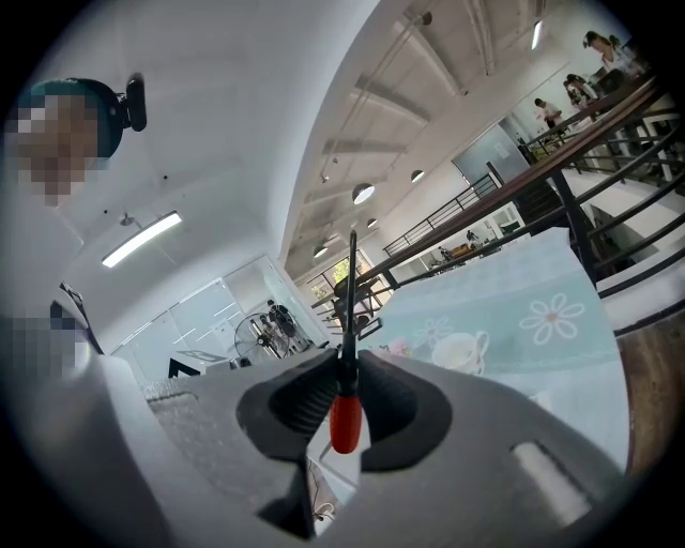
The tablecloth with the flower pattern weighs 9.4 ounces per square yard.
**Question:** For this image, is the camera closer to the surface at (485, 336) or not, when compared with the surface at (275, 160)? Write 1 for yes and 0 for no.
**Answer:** 1

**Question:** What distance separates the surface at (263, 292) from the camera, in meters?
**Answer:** 3.2 meters.

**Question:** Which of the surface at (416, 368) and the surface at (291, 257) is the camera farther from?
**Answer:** The surface at (291, 257).

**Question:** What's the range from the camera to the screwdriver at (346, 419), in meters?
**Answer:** 0.1 meters.

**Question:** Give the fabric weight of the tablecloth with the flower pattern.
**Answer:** The tablecloth's fabric weight is 9.4 ounces per square yard.

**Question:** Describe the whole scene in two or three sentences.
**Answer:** A gripper is in the foreground of a bright, white-walled room, with a table beside it covered by a pale blue and white floral cloth. Dark railings run along the right side, and several people are gathered in the background at the upper right. A person with a blurred face and a dark cap is at the upper left, and a fan stands near some glass panels.

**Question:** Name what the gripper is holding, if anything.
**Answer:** A screwdriver with a red and black handle

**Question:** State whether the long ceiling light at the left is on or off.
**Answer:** On

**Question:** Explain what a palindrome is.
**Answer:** A palindrome is a word or phrase that reads the same forwards and backwards, such as "level".

